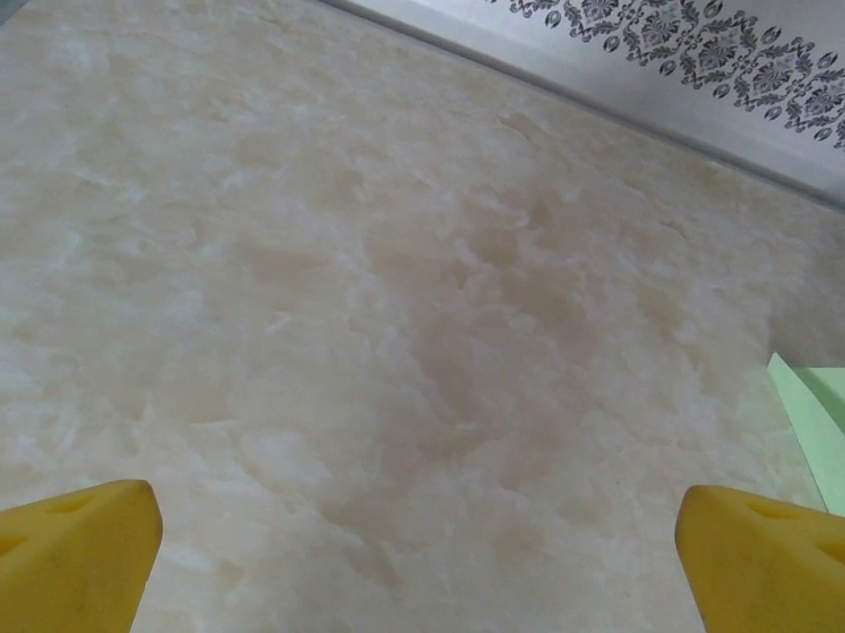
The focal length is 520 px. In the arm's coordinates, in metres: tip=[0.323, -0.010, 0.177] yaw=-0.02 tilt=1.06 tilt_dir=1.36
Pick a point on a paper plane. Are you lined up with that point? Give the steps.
Paper plane: at (815, 420)
Going straight down, the gripper lands at: (297, 591)
Offset right in the picture ≈ 0.323 m
Offset up in the picture ≈ 0.110 m
Picture right, in the arm's axes = (cos(yaw), sin(yaw)) = (cos(-0.02), sin(-0.02)) = (1.000, -0.020)
Picture up, in the arm's axes = (-sin(yaw), cos(yaw)) = (0.020, 1.000)
Move = offset right * picture right + offset up * picture up = 0.323 * (1.000, -0.020) + 0.110 * (0.020, 1.000) = (0.325, 0.104) m
New position = tip + move = (0.323, -0.010) + (0.325, 0.104) = (0.648, 0.094) m
Distance to move = sqrt(0.325^2 + 0.104^2) = 0.341 m
Lined up (within 0.02 m)? 0.341 >= 0.02, so no
